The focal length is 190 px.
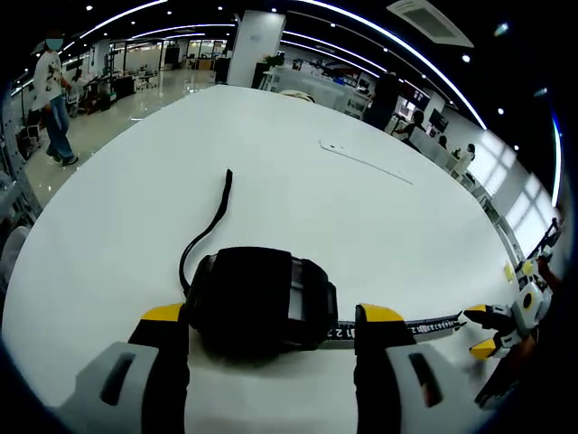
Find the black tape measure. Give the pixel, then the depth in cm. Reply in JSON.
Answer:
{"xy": [259, 300], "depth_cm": 7.1}

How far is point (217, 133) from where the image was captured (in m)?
0.330

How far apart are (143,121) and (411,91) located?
373.8 cm

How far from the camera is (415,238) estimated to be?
0.270 metres

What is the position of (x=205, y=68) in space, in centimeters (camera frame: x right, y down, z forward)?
(-212.2, -430.4, 372.6)

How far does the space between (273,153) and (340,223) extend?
0.573ft

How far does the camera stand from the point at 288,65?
3731 mm

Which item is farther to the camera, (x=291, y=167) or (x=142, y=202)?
(x=291, y=167)

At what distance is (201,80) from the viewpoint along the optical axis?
11.974 ft

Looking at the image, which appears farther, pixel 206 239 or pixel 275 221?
pixel 275 221

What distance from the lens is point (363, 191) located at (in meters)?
0.318

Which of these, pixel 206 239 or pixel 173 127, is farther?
pixel 173 127

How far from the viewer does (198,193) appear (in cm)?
21.2

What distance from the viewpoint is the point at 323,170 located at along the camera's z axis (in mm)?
326

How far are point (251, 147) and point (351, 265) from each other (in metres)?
0.252

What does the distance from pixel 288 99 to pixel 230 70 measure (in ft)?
14.572

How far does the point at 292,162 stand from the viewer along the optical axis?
1.035 feet

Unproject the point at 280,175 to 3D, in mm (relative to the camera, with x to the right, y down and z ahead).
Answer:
(-1, -68, 278)
